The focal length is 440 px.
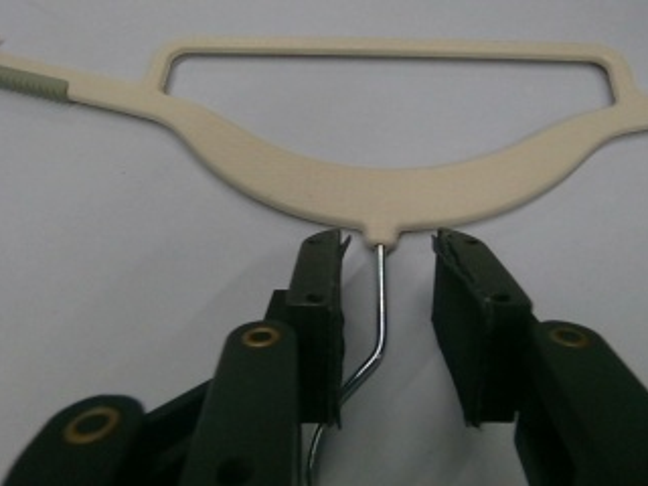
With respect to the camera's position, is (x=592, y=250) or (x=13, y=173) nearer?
(x=592, y=250)

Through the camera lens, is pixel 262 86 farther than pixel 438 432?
Yes

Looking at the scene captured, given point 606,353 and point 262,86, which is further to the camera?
point 262,86

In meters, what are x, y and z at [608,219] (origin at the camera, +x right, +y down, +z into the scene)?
(0.078, -0.006, 0.116)

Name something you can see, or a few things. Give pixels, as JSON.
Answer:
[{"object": "wire hook", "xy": [381, 304]}]

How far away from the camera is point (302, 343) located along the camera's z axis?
0.07 metres

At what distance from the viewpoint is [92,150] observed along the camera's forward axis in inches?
5.41

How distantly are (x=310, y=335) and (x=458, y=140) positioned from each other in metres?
0.09

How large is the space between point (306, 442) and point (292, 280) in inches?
1.65

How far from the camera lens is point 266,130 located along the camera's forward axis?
0.14 metres

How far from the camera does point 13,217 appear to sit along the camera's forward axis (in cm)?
12.8

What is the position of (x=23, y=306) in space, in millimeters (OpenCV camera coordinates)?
(-77, 16, 116)

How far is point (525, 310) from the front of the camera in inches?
2.65

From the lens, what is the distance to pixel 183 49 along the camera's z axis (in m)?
0.15

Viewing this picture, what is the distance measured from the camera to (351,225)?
11.9 centimetres

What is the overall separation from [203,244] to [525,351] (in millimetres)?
85

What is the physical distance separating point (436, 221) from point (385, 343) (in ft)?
0.12

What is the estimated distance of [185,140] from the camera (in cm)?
13.5
